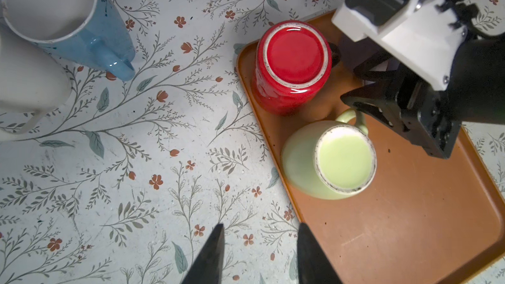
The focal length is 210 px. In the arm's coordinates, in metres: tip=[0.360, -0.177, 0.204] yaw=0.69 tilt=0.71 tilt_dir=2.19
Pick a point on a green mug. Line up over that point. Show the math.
Green mug: pixel (328, 154)
Where the gripper would land: (250, 193)
Gap right in the image ≈ 0.068 m
Gap up in the image ≈ 0.038 m
Image right, in the arm's axes = (cos(yaw), sin(yaw)) = (cos(0.69), sin(0.69)) = (0.771, 0.637)
Image up, in the arm's axes = (-sin(yaw), cos(yaw)) = (-0.637, 0.771)
Move = gap right · image right + gap up · image up = 0.068 · (0.771, 0.637) + 0.038 · (-0.637, 0.771) = (0.028, 0.073) m
Goal = tip + move = (0.360, -0.177) + (0.028, 0.073) = (0.388, -0.104) m
Length of the move = √(0.028² + 0.073²) = 0.078 m
Lined up before the move (within 0.02 m)? 0.078 ≥ 0.02, so no
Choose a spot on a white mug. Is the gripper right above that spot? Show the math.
White mug: pixel (10, 78)
Where the gripper would land: (250, 193)
Gap right in the image ≈ -0.224 m
Gap up in the image ≈ 0.106 m
Image right, in the arm's axes = (cos(yaw), sin(yaw)) = (cos(0.69), sin(0.69)) = (0.771, 0.637)
Image up, in the arm's axes = (-sin(yaw), cos(yaw)) = (-0.637, 0.771)
Move = gap right · image right + gap up · image up = -0.224 · (0.771, 0.637) + 0.106 · (-0.637, 0.771) = (-0.240, -0.061) m
Goal = tip + move = (0.360, -0.177) + (-0.240, -0.061) = (0.120, -0.238) m
Length of the move = √((-0.240)² + (-0.061)²) = 0.248 m
Lined up (within 0.02 m)? 0.248 ≥ 0.02, so no
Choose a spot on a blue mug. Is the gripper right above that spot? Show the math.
Blue mug: pixel (60, 12)
Where the gripper would land: (250, 193)
Gap right in the image ≈ -0.213 m
Gap up in the image ≈ 0.189 m
Image right, in the arm's axes = (cos(yaw), sin(yaw)) = (cos(0.69), sin(0.69)) = (0.771, 0.637)
Image up, in the arm's axes = (-sin(yaw), cos(yaw)) = (-0.637, 0.771)
Move = gap right · image right + gap up · image up = -0.213 · (0.771, 0.637) + 0.189 · (-0.637, 0.771) = (-0.285, 0.010) m
Goal = tip + move = (0.360, -0.177) + (-0.285, 0.010) = (0.075, -0.167) m
Length of the move = √((-0.285)² + 0.010²) = 0.285 m
Lined up (within 0.02 m)? 0.285 ≥ 0.02, so no
